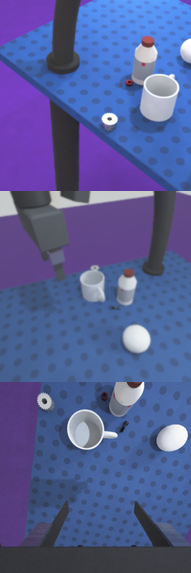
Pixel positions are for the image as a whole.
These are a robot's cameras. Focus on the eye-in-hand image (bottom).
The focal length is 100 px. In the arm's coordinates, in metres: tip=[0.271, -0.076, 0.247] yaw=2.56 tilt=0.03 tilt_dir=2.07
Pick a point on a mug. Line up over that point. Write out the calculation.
Mug: pixel (87, 429)
Going straight down, the gripper lands at: (97, 475)
Error right in the picture ≈ -0.032 m
Error up in the picture ≈ 0.134 m
Picture right, in the arm's axes = (cos(yaw), sin(yaw)) = (cos(2.56), sin(2.56)) = (-0.836, 0.549)
Picture up, in the arm's axes = (-sin(yaw), cos(yaw)) = (-0.549, -0.836)
Move = error right · picture right + error up · picture up = -0.032 · (-0.836, 0.549) + 0.134 · (-0.549, -0.836) = (-0.047, -0.130) m
New position = tip + move = (0.271, -0.076) + (-0.047, -0.130) = (0.224, -0.206) m
Distance to move = √((-0.047)² + (-0.130)²) = 0.138 m
Lined up before the move (within 0.02 m)? 0.138 ≥ 0.02, so no
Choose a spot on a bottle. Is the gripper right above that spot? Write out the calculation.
Bottle: pixel (125, 397)
Going straight down, the gripper lands at: (97, 475)
Error right in the picture ≈ 0.047 m
Error up in the picture ≈ 0.176 m
Picture right, in the arm's axes = (cos(yaw), sin(yaw)) = (cos(2.56), sin(2.56)) = (-0.836, 0.549)
Picture up, in the arm's axes = (-sin(yaw), cos(yaw)) = (-0.549, -0.836)
Move = error right · picture right + error up · picture up = 0.047 · (-0.836, 0.549) + 0.176 · (-0.549, -0.836) = (-0.136, -0.121) m
New position = tip + move = (0.271, -0.076) + (-0.136, -0.121) = (0.135, -0.197) m
Distance to move = √((-0.136)² + (-0.121)²) = 0.182 m
Lined up (within 0.02 m)? 0.182 ≥ 0.02, so no
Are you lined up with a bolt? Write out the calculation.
Bolt: pixel (124, 426)
Going straight down, the gripper lands at: (97, 475)
Error right in the picture ≈ 0.072 m
Error up in the picture ≈ 0.143 m
Picture right, in the arm's axes = (cos(yaw), sin(yaw)) = (cos(2.56), sin(2.56)) = (-0.836, 0.549)
Picture up, in the arm's axes = (-sin(yaw), cos(yaw)) = (-0.549, -0.836)
Move = error right · picture right + error up · picture up = 0.072 · (-0.836, 0.549) + 0.143 · (-0.549, -0.836) = (-0.139, -0.080) m
New position = tip + move = (0.271, -0.076) + (-0.139, -0.080) = (0.132, -0.156) m
Distance to move = √((-0.139)² + (-0.080)²) = 0.160 m
Lined up (within 0.02 m)? 0.160 ≥ 0.02, so no
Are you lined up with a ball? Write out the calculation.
Ball: pixel (172, 437)
Going straight down, the gripper lands at: (97, 475)
Error right in the picture ≈ 0.176 m
Error up in the picture ≈ 0.109 m
Picture right, in the arm's axes = (cos(yaw), sin(yaw)) = (cos(2.56), sin(2.56)) = (-0.836, 0.549)
Picture up, in the arm's axes = (-sin(yaw), cos(yaw)) = (-0.549, -0.836)
Move = error right · picture right + error up · picture up = 0.176 · (-0.836, 0.549) + 0.109 · (-0.549, -0.836) = (-0.207, 0.006) m
New position = tip + move = (0.271, -0.076) + (-0.207, 0.006) = (0.064, -0.070) m
Distance to move = √((-0.207)² + 0.006²) = 0.207 m
Lined up (within 0.02 m)? 0.207 ≥ 0.02, so no
